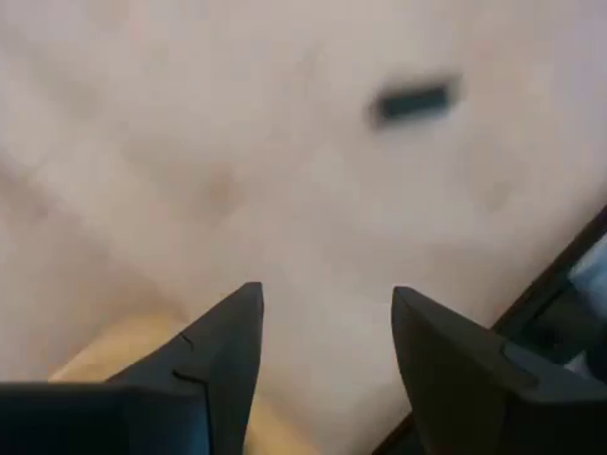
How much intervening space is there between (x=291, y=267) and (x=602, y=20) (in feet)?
0.938

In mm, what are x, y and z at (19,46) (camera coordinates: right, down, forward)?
(-154, -98, 217)

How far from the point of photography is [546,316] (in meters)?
0.292

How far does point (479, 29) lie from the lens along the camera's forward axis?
0.279 meters

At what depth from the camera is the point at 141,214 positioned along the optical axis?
0.246 m

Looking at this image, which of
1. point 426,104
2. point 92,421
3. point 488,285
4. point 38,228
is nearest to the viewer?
point 92,421

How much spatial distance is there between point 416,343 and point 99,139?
0.216 metres

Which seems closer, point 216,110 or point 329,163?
point 216,110

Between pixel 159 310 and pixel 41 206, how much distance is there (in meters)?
0.092

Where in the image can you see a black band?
(414, 103)

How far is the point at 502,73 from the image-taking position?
0.945ft

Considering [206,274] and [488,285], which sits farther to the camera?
[488,285]

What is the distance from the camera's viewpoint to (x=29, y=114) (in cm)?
22.3

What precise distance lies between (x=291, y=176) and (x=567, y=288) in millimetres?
197

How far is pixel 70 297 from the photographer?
0.797 feet

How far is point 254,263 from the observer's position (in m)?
0.267

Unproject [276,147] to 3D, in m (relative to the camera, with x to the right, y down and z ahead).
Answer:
(-0.017, -0.050, 0.259)

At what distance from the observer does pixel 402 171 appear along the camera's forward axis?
282mm
